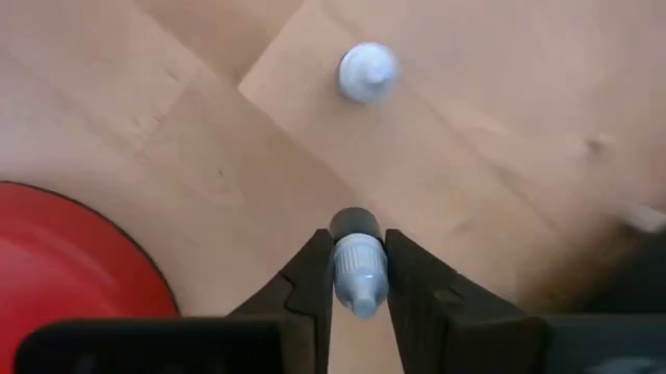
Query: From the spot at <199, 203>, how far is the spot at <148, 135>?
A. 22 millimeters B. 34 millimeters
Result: B
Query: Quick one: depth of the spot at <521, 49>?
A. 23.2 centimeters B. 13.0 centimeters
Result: B
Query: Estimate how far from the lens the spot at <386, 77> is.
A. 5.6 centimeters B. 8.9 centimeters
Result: B
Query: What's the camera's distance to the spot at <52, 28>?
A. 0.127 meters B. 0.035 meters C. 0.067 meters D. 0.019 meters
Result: A
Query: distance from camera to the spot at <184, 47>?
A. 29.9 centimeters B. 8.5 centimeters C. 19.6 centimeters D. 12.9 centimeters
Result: D
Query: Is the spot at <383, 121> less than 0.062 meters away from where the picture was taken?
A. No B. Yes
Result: A
